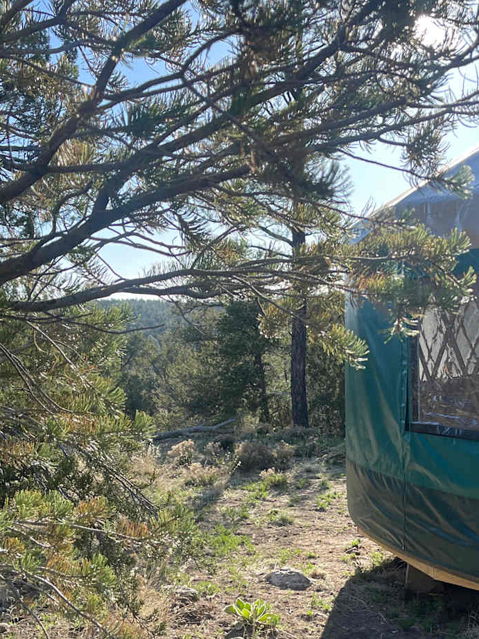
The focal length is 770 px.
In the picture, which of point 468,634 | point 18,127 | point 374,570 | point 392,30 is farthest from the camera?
point 374,570

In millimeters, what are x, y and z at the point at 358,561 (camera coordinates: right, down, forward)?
(825, 1686, 5150)

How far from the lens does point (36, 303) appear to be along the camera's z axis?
190 centimetres

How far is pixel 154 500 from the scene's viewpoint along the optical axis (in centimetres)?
252

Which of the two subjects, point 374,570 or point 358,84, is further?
point 374,570

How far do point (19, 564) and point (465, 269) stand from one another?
9.00ft

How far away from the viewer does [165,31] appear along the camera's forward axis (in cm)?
199

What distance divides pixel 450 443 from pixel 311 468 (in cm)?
507

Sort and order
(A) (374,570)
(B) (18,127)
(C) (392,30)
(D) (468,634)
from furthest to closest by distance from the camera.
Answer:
(A) (374,570), (D) (468,634), (B) (18,127), (C) (392,30)

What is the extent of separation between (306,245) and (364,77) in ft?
1.56

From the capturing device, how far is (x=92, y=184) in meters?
1.93

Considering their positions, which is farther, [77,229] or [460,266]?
[460,266]

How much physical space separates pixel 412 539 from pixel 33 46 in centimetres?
324

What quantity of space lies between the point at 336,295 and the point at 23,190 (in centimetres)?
90

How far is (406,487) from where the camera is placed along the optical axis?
4.23 m

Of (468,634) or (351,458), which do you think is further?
(351,458)

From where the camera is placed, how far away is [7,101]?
85.8 inches

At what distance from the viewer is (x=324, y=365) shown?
1497 cm

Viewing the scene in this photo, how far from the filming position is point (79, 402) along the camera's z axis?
221 centimetres

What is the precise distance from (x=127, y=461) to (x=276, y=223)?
0.97m

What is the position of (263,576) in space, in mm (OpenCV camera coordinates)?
(146, 1645, 4754)

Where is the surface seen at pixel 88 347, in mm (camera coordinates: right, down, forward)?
(-452, 91, 2365)

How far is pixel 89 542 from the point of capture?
2.21 metres
